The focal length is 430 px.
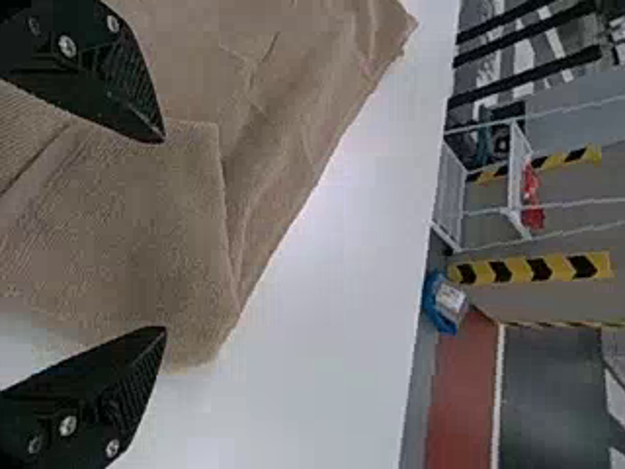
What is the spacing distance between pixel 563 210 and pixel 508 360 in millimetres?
1332

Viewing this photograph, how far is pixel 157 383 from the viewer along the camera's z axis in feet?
1.01

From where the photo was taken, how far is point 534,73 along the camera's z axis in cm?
195.7

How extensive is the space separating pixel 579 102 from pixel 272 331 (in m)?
2.64

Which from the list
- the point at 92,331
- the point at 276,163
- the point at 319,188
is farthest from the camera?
the point at 319,188

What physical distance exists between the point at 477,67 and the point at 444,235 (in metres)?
1.75

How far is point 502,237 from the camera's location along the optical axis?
219.2 cm

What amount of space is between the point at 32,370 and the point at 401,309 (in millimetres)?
398

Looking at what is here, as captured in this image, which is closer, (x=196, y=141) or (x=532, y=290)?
(x=196, y=141)

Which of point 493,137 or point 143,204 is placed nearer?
point 143,204

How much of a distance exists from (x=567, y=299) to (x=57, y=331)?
8.103ft

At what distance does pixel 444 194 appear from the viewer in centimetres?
232.5

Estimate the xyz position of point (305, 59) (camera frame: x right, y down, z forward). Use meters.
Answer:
(-0.007, -0.185, 0.448)

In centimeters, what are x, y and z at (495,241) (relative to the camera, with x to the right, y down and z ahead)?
(97.5, 3.7, 222.3)

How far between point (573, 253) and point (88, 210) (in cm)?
217.6

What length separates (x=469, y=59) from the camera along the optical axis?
222.3 cm

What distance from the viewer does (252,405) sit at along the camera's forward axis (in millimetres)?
362

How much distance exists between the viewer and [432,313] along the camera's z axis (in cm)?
213.0

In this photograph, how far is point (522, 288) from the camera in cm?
220.6

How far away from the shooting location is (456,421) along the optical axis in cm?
227.2

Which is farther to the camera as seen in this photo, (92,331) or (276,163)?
(276,163)

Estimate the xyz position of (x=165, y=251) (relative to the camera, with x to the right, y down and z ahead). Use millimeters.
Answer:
(-104, 12, 304)

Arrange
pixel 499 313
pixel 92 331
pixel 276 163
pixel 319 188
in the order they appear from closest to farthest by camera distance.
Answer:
pixel 92 331 → pixel 276 163 → pixel 319 188 → pixel 499 313
